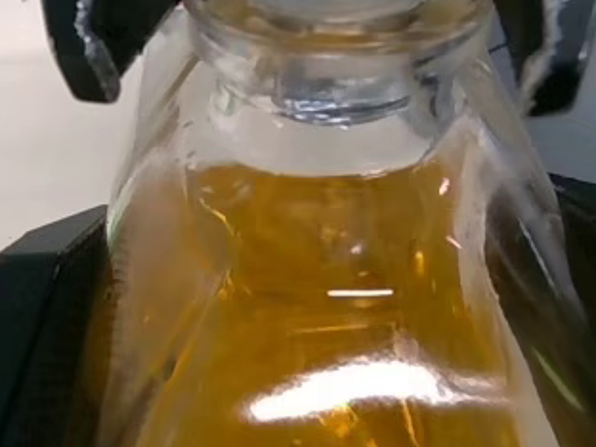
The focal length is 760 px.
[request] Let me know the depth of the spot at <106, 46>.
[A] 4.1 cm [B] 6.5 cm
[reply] B
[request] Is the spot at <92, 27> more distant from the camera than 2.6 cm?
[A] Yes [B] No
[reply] A
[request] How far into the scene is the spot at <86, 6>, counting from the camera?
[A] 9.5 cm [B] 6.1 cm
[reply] B
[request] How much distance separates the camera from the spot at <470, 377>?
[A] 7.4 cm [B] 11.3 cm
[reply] A
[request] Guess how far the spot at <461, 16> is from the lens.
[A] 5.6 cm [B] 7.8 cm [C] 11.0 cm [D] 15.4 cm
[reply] B
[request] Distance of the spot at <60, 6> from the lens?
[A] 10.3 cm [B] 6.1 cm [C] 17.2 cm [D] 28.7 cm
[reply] B
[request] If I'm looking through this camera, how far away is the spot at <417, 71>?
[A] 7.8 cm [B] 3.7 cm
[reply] A
